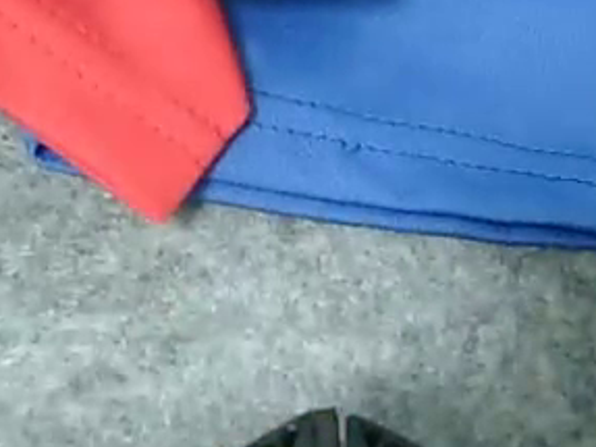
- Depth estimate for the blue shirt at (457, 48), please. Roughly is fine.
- 0.17 meters.
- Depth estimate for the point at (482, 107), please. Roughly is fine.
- 0.17 meters.
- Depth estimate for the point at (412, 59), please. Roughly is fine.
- 0.17 meters.
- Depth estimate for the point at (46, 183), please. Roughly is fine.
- 0.16 meters.
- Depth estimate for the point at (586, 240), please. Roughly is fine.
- 0.16 meters.
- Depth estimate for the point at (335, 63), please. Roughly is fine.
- 0.17 meters.
